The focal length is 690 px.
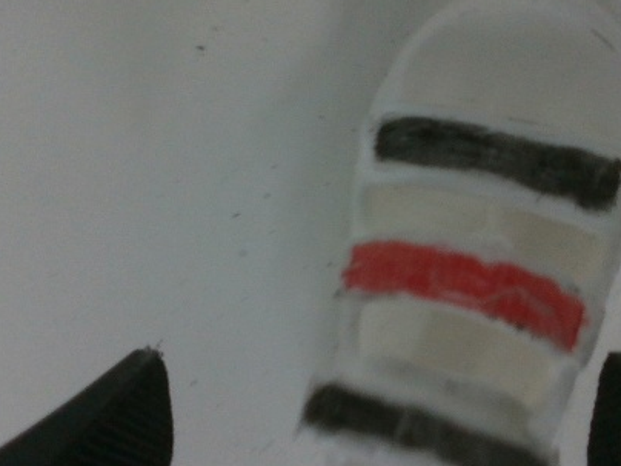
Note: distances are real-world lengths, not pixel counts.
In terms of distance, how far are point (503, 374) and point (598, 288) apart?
1.50 inches

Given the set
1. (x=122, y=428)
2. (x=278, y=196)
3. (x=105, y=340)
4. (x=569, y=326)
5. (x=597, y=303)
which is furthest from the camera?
(x=105, y=340)

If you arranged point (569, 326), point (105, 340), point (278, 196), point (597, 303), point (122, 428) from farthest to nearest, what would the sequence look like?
point (105, 340)
point (278, 196)
point (597, 303)
point (569, 326)
point (122, 428)

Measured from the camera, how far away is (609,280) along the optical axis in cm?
15.0

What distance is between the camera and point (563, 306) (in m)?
0.121

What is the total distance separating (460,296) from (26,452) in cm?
7.1

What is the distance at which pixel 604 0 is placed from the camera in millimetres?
143

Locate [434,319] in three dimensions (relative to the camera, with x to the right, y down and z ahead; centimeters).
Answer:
(2.1, 1.5, 12.0)

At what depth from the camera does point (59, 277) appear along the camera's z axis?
197 mm

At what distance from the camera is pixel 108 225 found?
0.619 feet

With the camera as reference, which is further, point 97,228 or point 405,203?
point 97,228

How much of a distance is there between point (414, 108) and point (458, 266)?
0.112 feet

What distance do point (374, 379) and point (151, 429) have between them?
0.124ft

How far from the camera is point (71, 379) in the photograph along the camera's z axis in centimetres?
20.4

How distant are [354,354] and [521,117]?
0.181 feet

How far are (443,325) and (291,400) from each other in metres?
0.076

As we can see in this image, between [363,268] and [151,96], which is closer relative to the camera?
[363,268]

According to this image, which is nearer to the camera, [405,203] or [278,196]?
[405,203]

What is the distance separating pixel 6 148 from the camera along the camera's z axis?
193 mm

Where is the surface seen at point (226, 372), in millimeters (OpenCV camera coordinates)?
(-22, 38, 188)

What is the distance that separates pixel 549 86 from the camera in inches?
5.30

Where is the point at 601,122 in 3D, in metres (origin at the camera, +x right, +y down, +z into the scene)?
(0.058, -0.022, 0.137)

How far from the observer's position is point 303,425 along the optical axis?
18.3 cm
